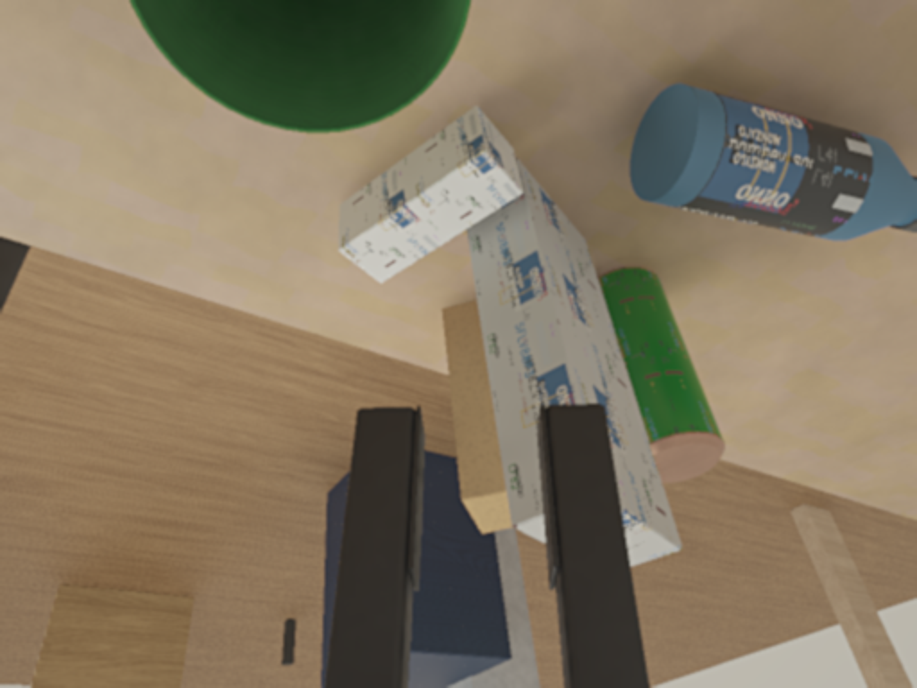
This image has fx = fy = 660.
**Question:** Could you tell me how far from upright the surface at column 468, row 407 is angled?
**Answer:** around 0°

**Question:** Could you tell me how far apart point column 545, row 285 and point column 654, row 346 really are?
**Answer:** around 11.9 cm

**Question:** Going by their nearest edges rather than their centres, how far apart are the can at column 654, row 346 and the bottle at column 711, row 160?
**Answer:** around 7.1 cm

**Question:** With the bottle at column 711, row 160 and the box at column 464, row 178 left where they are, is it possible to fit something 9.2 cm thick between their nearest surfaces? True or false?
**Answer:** false

